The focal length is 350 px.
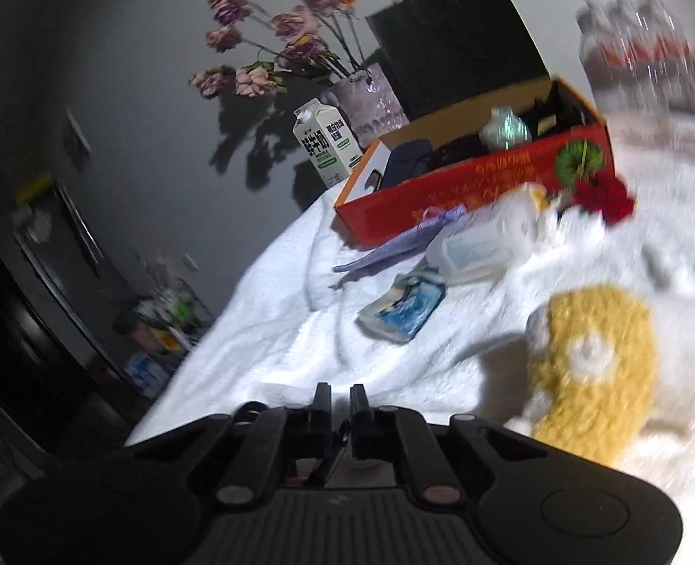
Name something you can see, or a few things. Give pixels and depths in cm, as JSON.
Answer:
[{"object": "yellow plush toy", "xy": [595, 369], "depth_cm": 10.0}]

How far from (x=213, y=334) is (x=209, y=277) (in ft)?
4.065

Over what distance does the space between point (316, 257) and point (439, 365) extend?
280mm

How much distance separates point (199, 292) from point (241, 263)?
1.771 feet

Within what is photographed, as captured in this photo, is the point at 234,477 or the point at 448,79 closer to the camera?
the point at 234,477

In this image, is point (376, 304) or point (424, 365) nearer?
point (424, 365)

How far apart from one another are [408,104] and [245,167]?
60.9cm

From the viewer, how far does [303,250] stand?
1.667ft

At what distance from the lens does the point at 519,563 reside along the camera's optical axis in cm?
3.4

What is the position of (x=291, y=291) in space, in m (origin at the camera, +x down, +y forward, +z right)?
(0.012, 0.470, -0.076)

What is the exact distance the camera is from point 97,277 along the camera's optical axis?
223.9 cm

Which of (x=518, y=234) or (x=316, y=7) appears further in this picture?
(x=316, y=7)

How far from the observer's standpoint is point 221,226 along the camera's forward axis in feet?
4.214

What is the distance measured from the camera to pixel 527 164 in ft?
0.982

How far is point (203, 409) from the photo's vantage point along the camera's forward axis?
0.332m

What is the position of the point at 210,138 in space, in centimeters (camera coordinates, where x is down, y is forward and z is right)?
(-47.2, 100.7, -43.6)

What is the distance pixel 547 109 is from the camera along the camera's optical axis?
0.400 m

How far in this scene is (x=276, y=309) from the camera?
453mm
